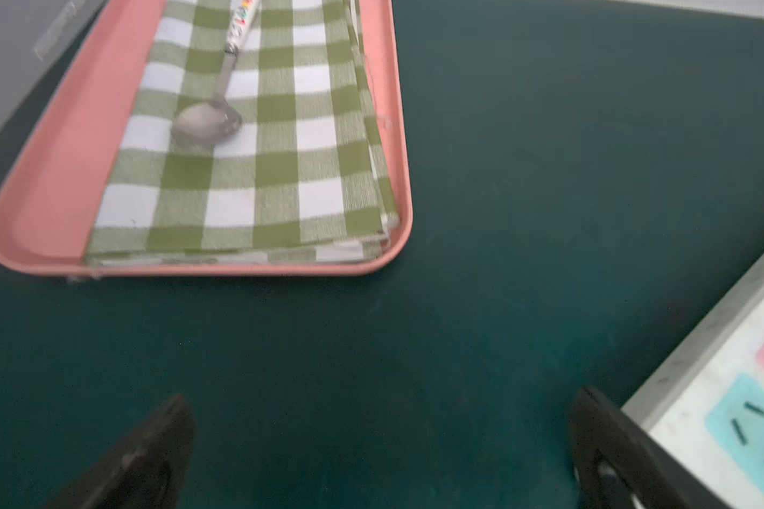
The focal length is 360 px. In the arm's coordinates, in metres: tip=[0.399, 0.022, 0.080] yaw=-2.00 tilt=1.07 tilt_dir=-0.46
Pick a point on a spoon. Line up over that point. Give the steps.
Spoon: pixel (208, 124)
Going straight down, the gripper lands at: (359, 441)
Offset right in the image ≈ -0.094 m
Offset up in the image ≈ 0.155 m
Image right, in the arm's axes = (cos(yaw), sin(yaw)) = (cos(-2.00), sin(-2.00)) = (-0.416, -0.909)
Image up, in the arm's axes = (-sin(yaw), cos(yaw)) = (0.909, -0.416)
Move = offset right · image right + offset up · image up = -0.094 · (-0.416, -0.909) + 0.155 · (0.909, -0.416) = (0.180, 0.021) m
New position = tip + move = (0.399, 0.022) + (0.180, 0.021) = (0.579, 0.043) m
Length of the move = √(0.180² + 0.021²) = 0.181 m
Lined up before the move (within 0.02 m)? 0.181 ≥ 0.02, so no
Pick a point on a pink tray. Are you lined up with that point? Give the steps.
Pink tray: pixel (47, 170)
Going straight down, the gripper lands at: (359, 441)
Offset right in the image ≈ -0.182 m
Offset up in the image ≈ 0.126 m
Image right, in the arm's axes = (cos(yaw), sin(yaw)) = (cos(-2.00), sin(-2.00)) = (-0.416, -0.909)
Image up, in the arm's axes = (-sin(yaw), cos(yaw)) = (0.909, -0.416)
Move = offset right · image right + offset up · image up = -0.182 · (-0.416, -0.909) + 0.126 · (0.909, -0.416) = (0.190, 0.113) m
New position = tip + move = (0.399, 0.022) + (0.190, 0.113) = (0.589, 0.135) m
Length of the move = √(0.190² + 0.113²) = 0.221 m
Lined up (within 0.02 m)? 0.221 ≥ 0.02, so no
